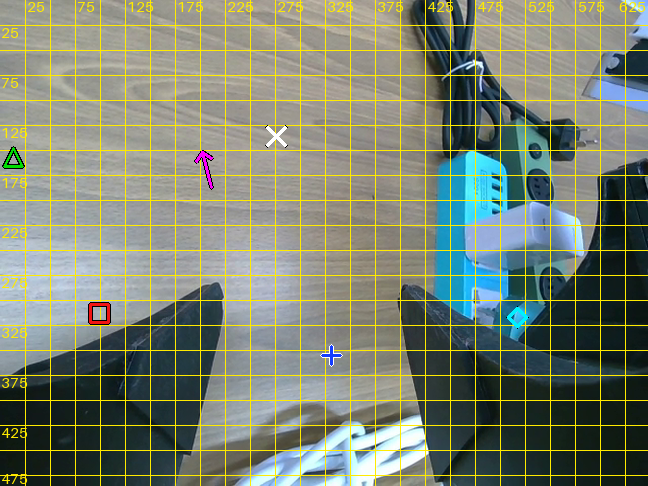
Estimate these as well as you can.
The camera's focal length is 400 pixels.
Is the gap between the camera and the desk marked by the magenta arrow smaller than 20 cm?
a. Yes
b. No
b
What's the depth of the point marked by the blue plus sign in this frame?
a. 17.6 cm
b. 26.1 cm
b
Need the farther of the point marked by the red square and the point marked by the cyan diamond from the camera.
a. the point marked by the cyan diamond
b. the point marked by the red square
a
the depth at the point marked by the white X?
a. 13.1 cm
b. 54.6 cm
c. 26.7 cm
c
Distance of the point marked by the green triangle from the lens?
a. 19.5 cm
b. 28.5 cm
a
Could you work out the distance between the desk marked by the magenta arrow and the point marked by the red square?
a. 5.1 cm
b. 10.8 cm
b
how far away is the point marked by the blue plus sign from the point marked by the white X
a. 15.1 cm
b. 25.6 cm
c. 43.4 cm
a
